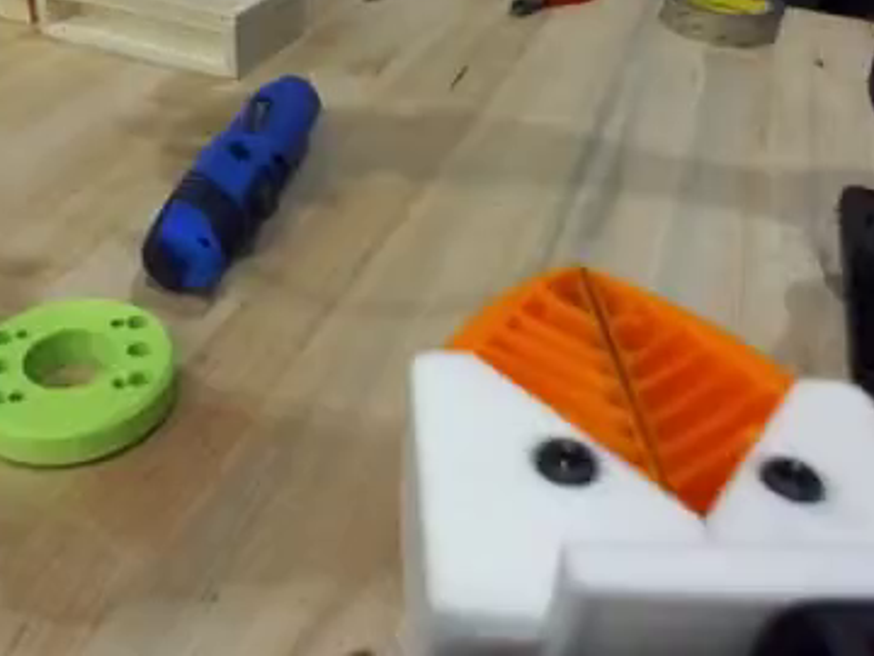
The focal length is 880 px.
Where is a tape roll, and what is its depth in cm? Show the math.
Position in the image: (719, 13)
Edges: (664, 6), (779, 22)
Size in the image = √((779 − 664)² + (22 − 6)²) = 116 px
Actual size ≈ 10.1 cm
Depth = focal length × actual size ÷ size in the image = 880 × 10.1 ÷ 116 = 76.6 cm
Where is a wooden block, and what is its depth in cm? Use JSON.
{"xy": [185, 10], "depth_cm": 67.3}
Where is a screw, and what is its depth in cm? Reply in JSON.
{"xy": [562, 457], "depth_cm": 11.1}
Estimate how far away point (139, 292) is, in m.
0.45
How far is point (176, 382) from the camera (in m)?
0.39
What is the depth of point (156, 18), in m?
0.69
